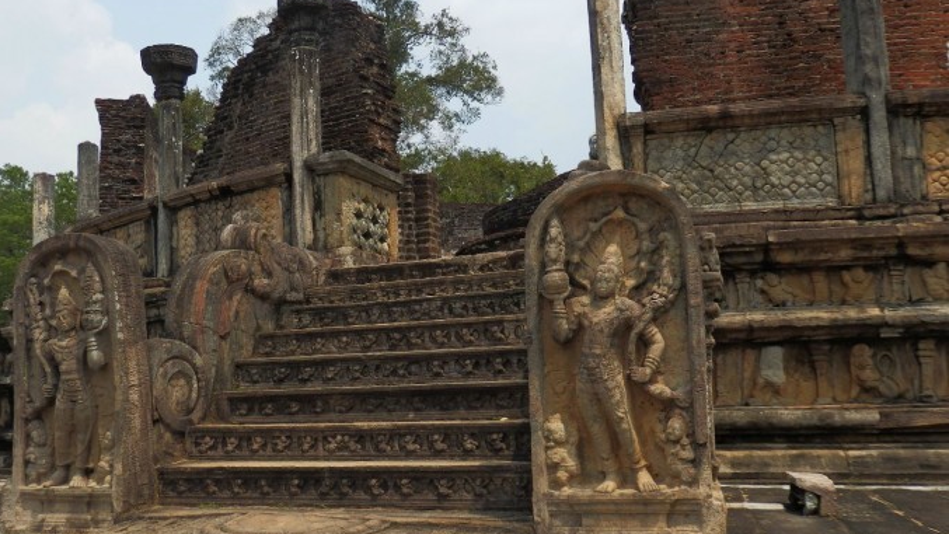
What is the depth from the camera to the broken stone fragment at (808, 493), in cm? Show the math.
Opposite edges: (788, 492), (836, 492)
Real span parallel to the image plane ≈ 23.3 cm
Span in the image = 836 − 788 = 48 px
Focal length ≈ 820 px
Distance from the camera = focal length × real span ÷ span in the image = 820 × 23.3 ÷ 48 = 398.0 cm
